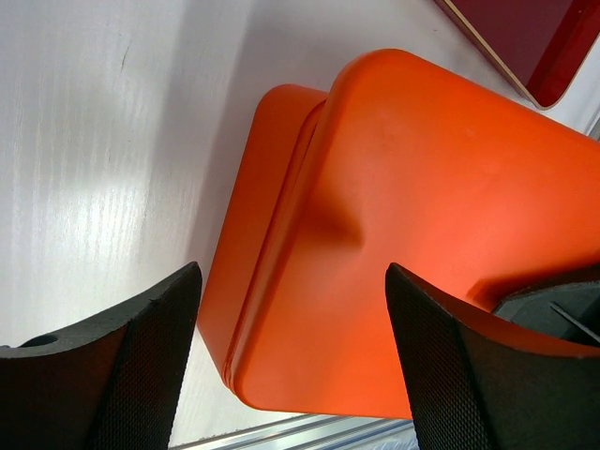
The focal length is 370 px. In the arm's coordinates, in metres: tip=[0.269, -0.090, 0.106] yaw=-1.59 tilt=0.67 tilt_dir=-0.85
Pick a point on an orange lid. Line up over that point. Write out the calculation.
Orange lid: pixel (423, 207)
Spot straight below the gripper: (277, 258)
Error right in the image ≈ 0.061 m
Error up in the image ≈ 0.019 m
Image right, in the arm's axes = (cos(yaw), sin(yaw)) = (cos(-1.59), sin(-1.59)) = (-0.019, -1.000)
Image up, in the arm's axes = (-sin(yaw), cos(yaw)) = (1.000, -0.019)
Move = error right × image right + error up × image up = 0.061 × (-0.019, -1.000) + 0.019 × (1.000, -0.019) = (0.018, -0.061) m
New position = tip + move = (0.269, -0.090) + (0.018, -0.061) = (0.287, -0.151) m
Distance to move = √(0.018² + (-0.061)²) = 0.064 m
Already lined up (within 0.02 m)? 0.064 ≥ 0.02, so no
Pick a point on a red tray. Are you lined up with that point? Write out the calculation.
Red tray: pixel (525, 37)
Spot straight below the gripper: (277, 258)
Error right in the image ≈ 0.267 m
Error up in the image ≈ 0.094 m
Image right, in the arm's axes = (cos(yaw), sin(yaw)) = (cos(-1.59), sin(-1.59)) = (-0.019, -1.000)
Image up, in the arm's axes = (-sin(yaw), cos(yaw)) = (1.000, -0.019)
Move = error right × image right + error up × image up = 0.267 × (-0.019, -1.000) + 0.094 × (1.000, -0.019) = (0.089, -0.269) m
New position = tip + move = (0.269, -0.090) + (0.089, -0.269) = (0.358, -0.359) m
Distance to move = √(0.089² + (-0.269)²) = 0.283 m
Lined up (within 0.02 m)? 0.283 ≥ 0.02, so no
